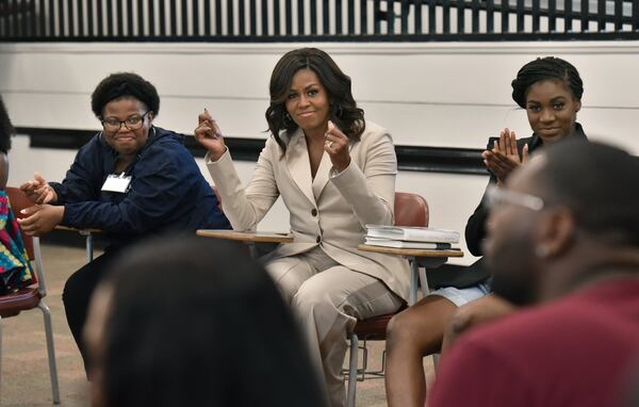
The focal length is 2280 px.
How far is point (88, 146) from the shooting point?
9007 millimetres

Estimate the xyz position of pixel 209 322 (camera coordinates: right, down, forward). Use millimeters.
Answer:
(-98, 106, 2040)

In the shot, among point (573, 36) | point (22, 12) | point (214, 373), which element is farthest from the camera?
point (22, 12)

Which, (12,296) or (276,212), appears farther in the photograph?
(276,212)

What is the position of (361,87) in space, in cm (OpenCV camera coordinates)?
(24, -65, 1288)

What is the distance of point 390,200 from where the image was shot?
7.88 m

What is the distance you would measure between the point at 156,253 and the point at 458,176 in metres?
10.1

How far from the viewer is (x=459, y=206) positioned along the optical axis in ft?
40.3

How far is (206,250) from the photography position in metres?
2.19

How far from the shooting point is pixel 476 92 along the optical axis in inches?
471

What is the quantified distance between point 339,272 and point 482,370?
5.21m

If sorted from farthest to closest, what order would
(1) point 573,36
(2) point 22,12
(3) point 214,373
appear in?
(2) point 22,12
(1) point 573,36
(3) point 214,373

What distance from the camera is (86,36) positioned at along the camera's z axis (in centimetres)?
1572

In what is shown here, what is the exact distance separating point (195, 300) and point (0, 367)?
7.68 m

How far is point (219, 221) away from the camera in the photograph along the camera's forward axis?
28.7ft

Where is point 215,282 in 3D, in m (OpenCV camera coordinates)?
(-0.09, 0.07, 2.09)

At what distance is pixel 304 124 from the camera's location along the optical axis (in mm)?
8199

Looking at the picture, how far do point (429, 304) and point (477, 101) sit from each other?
480 centimetres

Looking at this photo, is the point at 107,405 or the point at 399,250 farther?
the point at 399,250

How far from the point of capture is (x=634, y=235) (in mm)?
2815

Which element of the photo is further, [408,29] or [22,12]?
[22,12]

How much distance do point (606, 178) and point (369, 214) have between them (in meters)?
4.88

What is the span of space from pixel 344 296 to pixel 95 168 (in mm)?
1705
